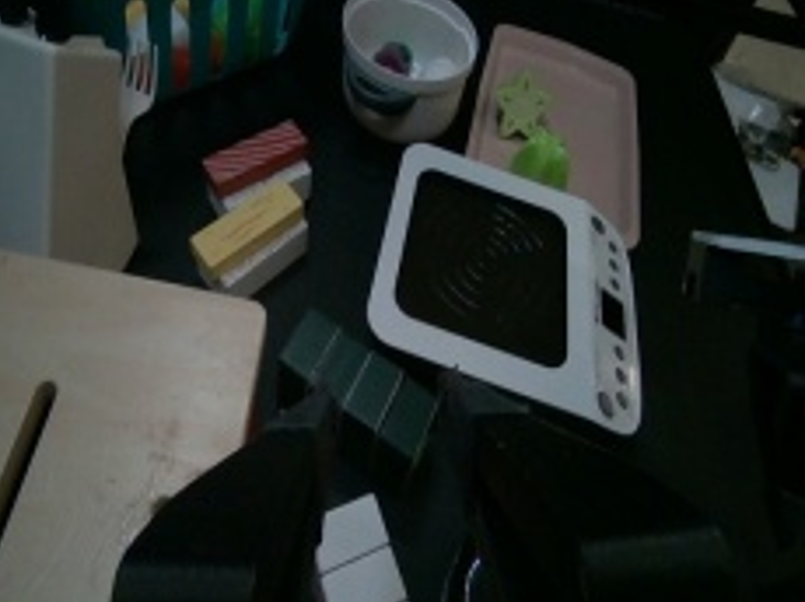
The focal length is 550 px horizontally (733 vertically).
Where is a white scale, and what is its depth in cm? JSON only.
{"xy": [523, 288], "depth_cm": 38.7}
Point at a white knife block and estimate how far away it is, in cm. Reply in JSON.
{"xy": [15, 127], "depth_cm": 29.2}
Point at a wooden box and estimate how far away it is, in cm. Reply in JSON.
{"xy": [54, 393], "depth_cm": 22.1}
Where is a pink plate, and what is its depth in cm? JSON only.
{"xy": [575, 92], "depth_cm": 57.3}
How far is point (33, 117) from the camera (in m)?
0.289
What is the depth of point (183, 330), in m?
0.236
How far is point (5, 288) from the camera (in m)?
0.235
